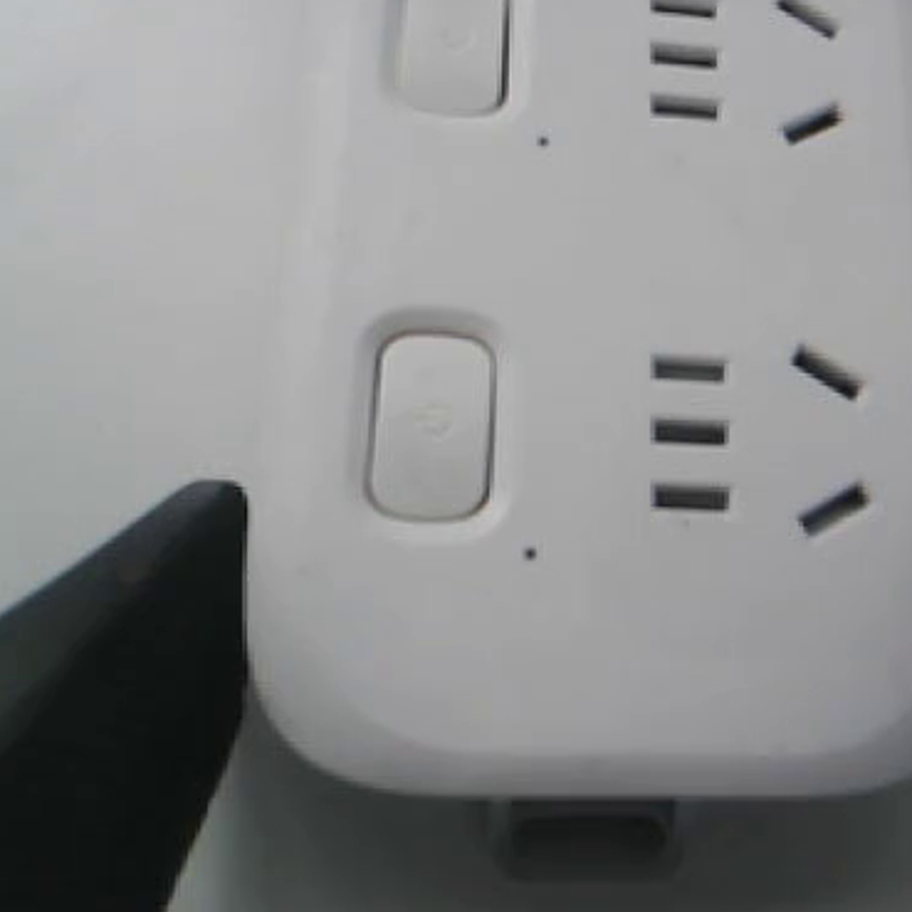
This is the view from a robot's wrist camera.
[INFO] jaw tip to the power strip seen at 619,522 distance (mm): 11
